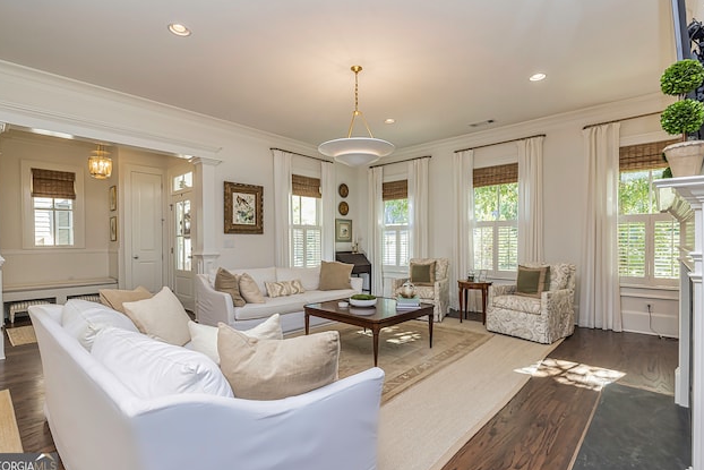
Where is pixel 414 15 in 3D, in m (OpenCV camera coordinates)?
(0.49, -1.73, 2.77)

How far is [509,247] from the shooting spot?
219 inches

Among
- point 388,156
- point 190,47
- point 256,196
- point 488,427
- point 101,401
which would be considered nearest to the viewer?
point 101,401

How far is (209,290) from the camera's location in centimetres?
426

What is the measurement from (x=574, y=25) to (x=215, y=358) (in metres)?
3.63

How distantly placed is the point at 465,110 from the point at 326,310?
3331 mm

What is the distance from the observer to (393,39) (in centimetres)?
308

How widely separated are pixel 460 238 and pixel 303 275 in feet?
8.86

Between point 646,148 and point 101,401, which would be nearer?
point 101,401

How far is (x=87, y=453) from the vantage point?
1335mm

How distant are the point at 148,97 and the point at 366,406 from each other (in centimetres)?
459

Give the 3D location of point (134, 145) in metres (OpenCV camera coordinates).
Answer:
(-2.75, -1.13, 4.38)

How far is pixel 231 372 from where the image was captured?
126cm

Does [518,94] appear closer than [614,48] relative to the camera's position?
No

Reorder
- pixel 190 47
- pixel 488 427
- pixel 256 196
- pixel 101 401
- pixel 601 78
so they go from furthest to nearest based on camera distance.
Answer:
pixel 256 196 → pixel 601 78 → pixel 190 47 → pixel 488 427 → pixel 101 401

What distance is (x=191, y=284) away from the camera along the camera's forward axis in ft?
19.2

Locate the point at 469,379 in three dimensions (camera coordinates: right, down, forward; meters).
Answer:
(1.02, 1.26, 3.06)

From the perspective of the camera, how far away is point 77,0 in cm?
257

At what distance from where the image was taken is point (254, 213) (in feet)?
18.5

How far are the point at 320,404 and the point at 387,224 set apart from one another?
5945 mm

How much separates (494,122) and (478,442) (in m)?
4.64

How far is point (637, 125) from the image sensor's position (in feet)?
15.0

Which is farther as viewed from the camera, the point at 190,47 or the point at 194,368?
the point at 190,47
